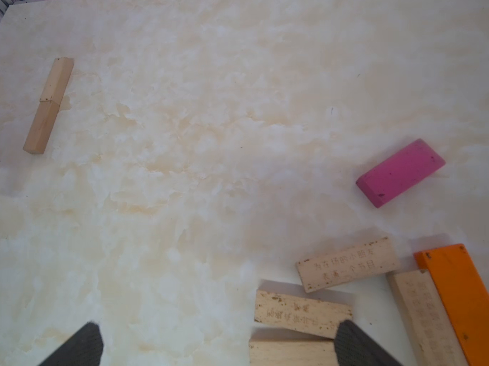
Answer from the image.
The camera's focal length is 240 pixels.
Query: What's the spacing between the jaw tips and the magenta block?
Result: 21.9 centimetres
